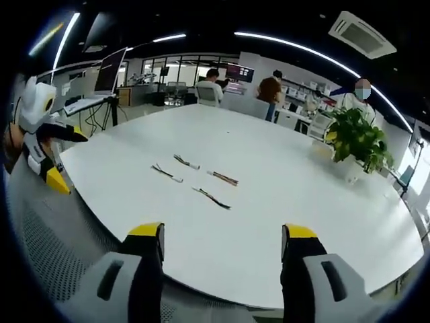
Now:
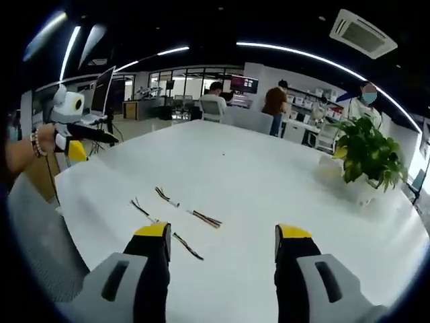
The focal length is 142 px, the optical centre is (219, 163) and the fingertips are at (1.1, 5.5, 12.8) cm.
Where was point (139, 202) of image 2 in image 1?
[160, 167]
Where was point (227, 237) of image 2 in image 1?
[245, 192]
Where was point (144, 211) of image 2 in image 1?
[167, 173]
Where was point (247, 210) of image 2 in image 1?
[257, 174]
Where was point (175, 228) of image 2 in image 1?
[199, 185]
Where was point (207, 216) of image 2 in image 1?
[226, 176]
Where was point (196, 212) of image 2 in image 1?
[215, 173]
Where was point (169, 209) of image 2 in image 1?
[190, 171]
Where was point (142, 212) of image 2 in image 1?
[165, 174]
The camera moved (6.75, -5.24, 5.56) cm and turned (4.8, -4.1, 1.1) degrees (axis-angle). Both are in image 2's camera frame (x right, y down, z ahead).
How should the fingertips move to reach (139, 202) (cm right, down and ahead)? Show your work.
Match in image 1: (160, 167)
Lens distortion: too large to triangulate
Depth by eye ≈ 29.2 cm
Right of the camera ≈ -19.3 cm
Down from the camera ≈ 9.4 cm
From the fingertips = (right, down, depth) − fingertips = (-19.3, 9.4, 29.2) − (1.1, 5.5, 12.8) = (-20.4, 3.9, 16.4) cm
Between the fingers? no
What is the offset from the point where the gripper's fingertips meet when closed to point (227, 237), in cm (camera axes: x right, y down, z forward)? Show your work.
Match in image 1: (245, 192)
Lens distortion: too large to triangulate
Depth by eye ≈ 25.1 cm
Right of the camera ≈ 1.5 cm
Down from the camera ≈ 14.3 cm
From the fingertips = (right, down, depth) − fingertips = (1.5, 14.3, 25.1) − (1.1, 5.5, 12.8) = (0.4, 8.8, 12.3) cm
Between the fingers? no
